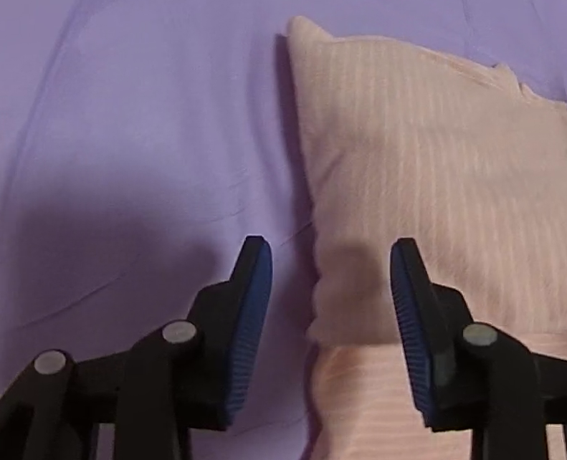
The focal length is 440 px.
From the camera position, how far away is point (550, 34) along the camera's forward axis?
0.986 ft

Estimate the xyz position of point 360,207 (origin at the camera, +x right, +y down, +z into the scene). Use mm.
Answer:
(30, -9, 172)

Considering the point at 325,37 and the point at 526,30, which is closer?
the point at 325,37

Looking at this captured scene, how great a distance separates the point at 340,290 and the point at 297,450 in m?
0.07

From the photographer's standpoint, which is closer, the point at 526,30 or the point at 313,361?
the point at 313,361

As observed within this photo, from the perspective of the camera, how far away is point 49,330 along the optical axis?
0.15 meters

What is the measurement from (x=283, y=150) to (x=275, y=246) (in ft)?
0.15

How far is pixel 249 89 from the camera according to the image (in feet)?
0.65

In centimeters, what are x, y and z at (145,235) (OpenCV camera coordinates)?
(-5.4, 0.4, 16.9)

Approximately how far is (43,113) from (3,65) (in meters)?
0.03

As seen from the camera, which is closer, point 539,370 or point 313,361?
point 539,370

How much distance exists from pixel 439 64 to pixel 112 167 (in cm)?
19.0

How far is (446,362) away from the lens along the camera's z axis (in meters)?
0.07

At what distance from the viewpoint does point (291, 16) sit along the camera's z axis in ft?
0.72

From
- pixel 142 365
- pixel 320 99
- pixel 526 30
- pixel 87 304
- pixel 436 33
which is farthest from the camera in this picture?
pixel 526 30

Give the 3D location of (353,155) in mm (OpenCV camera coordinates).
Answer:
(30, -32, 185)

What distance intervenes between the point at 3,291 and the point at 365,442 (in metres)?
0.15

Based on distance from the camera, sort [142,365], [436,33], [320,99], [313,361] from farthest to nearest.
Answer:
[436,33] > [320,99] > [313,361] > [142,365]

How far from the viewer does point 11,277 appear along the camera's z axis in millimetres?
146

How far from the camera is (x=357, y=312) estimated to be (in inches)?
6.40

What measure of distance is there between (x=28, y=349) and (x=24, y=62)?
4.78 inches

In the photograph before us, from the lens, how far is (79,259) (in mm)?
158

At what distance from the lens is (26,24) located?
0.549 feet
